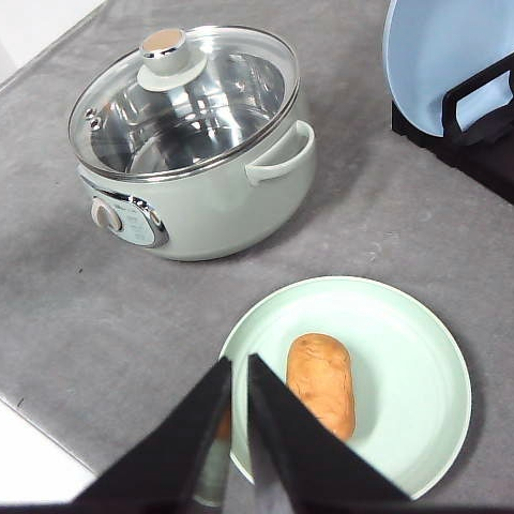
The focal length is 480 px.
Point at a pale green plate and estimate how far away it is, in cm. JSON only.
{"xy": [401, 322], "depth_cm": 41.8}
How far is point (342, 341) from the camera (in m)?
0.426
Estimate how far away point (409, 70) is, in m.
0.496
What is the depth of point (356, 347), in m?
0.420
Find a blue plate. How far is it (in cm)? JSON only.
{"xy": [459, 48], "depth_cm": 51.4}
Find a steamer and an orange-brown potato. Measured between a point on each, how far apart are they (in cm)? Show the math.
Steamer: at (209, 209), depth ≈ 44.3 cm
Orange-brown potato: at (322, 383), depth ≈ 35.8 cm
Gap across the image ≈ 16.3 cm
Depth gap = 44.3 - 35.8 = 8.5 cm
Distance = sqrt(gap across the image^2 + depth gap^2) = sqrt(16.3^2 + 8.5^2) = 18.4 cm
